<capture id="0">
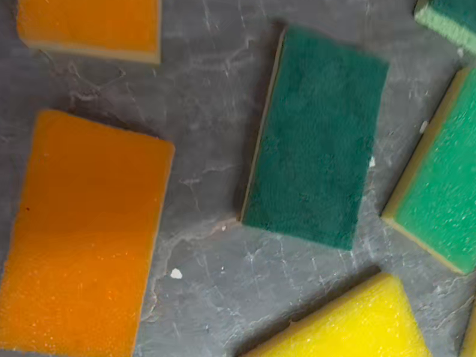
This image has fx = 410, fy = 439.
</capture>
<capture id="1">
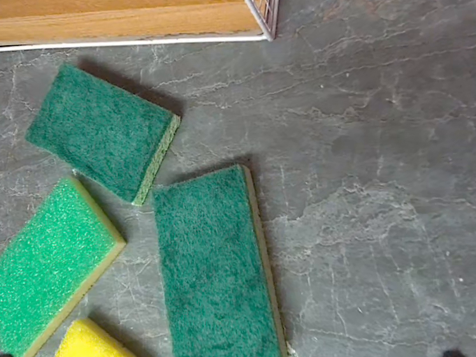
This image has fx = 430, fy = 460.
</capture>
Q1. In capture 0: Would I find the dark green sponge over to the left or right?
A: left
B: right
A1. B: right

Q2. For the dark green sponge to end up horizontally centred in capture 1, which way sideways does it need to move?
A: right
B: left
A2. A: right

